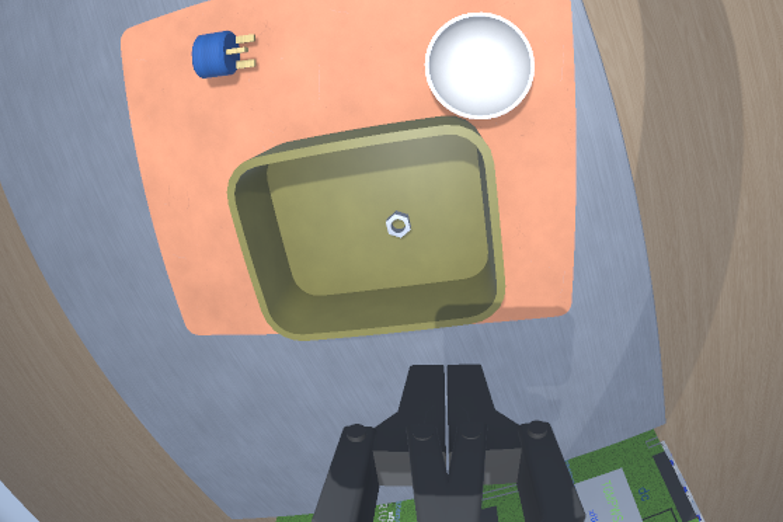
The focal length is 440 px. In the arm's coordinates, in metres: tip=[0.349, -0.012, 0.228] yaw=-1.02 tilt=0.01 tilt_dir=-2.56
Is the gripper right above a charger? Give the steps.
Charger: at (219, 54)
Going straight down, the gripper lands at: (441, 173)
Gap right in the image ≈ -0.176 m
Gap up in the image ≈ 0.115 m
Image right, in the arm's axes = (cos(yaw), sin(yaw)) = (cos(-1.02), sin(-1.02)) = (0.523, -0.852)
Image up, in the arm's axes = (-sin(yaw), cos(yaw)) = (0.852, 0.523)
Move = gap right × image right + gap up × image up = -0.176 × (0.523, -0.852) + 0.115 × (0.852, 0.523) = (0.006, 0.210) m
New position = tip + move = (0.349, -0.012) + (0.006, 0.210) = (0.355, 0.198) m
Length of the move = √(0.006² + 0.210²) = 0.210 m
Lined up (within 0.02 m)? 0.210 ≥ 0.02, so no
